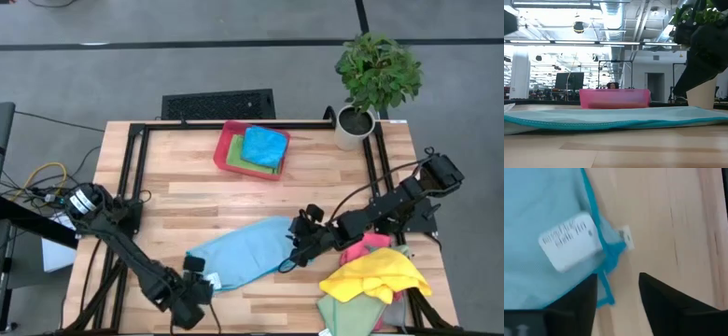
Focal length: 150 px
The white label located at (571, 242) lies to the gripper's left.
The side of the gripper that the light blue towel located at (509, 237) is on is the left.
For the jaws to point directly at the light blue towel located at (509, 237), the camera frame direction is up.
